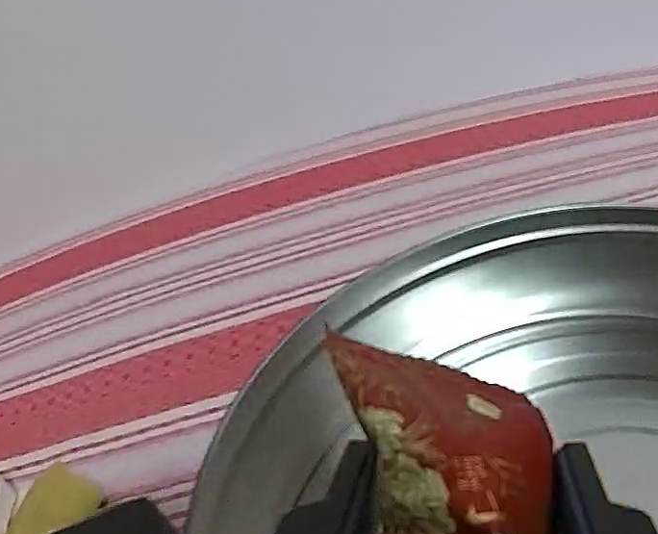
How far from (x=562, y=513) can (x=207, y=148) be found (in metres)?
0.410

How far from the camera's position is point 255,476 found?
17.8 centimetres

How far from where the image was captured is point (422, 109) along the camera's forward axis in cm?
48.0

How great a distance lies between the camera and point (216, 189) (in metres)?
0.451

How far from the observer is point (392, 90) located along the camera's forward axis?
1.522 ft

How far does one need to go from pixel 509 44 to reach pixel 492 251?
0.308 meters

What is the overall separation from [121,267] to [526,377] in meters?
0.281

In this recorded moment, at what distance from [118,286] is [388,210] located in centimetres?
18.4

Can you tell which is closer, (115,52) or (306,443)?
(306,443)

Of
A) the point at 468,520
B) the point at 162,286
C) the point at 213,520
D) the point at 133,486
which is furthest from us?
the point at 162,286

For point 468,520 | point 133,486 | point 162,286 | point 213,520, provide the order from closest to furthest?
point 468,520 → point 213,520 → point 133,486 → point 162,286

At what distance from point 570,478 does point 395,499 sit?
0.105 ft

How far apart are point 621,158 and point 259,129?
275 millimetres

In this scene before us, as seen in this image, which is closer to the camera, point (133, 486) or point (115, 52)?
point (133, 486)

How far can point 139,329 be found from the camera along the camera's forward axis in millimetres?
336

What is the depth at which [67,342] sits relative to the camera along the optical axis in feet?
1.120

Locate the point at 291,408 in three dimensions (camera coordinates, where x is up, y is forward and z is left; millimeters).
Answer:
(-48, 199, 14)

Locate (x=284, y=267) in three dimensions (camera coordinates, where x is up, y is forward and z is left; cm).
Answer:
(0.0, 35.4, 2.7)

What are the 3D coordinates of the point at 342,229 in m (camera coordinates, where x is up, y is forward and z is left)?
(0.024, 0.375, -0.009)

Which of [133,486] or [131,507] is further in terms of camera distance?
[133,486]

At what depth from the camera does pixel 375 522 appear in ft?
0.318

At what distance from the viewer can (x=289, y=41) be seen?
1.378 feet

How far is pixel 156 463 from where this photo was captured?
10.15 inches
